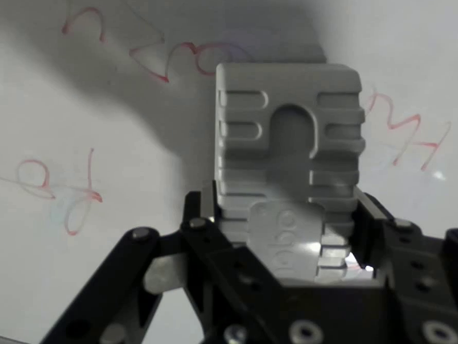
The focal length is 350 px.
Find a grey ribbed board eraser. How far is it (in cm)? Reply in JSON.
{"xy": [290, 114], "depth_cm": 14.0}
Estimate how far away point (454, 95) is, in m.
0.185
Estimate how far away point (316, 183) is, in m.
0.142
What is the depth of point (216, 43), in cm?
17.4
